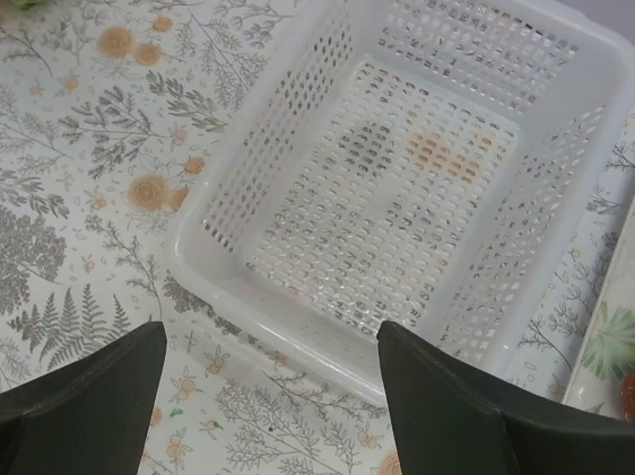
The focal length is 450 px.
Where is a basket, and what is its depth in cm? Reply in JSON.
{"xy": [405, 169], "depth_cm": 45.0}
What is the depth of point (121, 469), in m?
0.111
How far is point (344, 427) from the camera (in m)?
0.410
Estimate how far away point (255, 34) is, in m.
0.482
